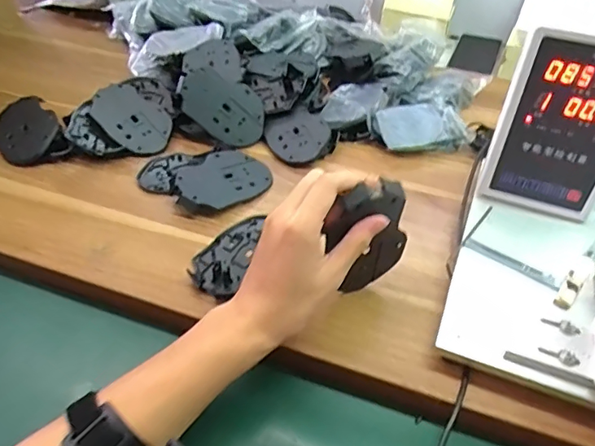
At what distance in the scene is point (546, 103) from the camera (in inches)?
17.61

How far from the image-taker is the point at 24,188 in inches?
20.81

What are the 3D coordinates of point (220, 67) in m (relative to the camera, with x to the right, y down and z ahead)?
(-0.103, -0.207, 0.659)

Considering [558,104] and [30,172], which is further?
[30,172]

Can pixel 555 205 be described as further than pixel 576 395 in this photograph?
Yes

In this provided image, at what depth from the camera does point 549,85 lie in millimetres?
438

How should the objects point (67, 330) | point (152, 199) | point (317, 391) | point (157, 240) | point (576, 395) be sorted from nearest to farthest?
point (576, 395), point (317, 391), point (157, 240), point (152, 199), point (67, 330)

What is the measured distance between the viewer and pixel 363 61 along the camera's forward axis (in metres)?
0.719

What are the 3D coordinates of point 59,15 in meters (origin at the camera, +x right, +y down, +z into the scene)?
(-0.461, -0.400, 0.959)

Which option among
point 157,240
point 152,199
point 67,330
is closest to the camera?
point 157,240

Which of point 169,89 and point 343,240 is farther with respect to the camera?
point 169,89

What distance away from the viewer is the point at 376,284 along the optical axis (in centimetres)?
45.4

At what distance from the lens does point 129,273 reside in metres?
0.462

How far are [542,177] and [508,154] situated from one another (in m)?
0.040

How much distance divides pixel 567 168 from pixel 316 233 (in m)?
0.275

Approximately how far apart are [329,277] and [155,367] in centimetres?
13.8

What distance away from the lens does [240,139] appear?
62.8cm

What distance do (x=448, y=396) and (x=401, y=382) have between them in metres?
0.036

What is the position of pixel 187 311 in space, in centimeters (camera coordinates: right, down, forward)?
(-9.6, 7.7, 43.3)

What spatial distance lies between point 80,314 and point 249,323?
0.334m

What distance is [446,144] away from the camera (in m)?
0.621

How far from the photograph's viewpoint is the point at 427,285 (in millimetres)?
459

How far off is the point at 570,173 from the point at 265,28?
19.65 inches
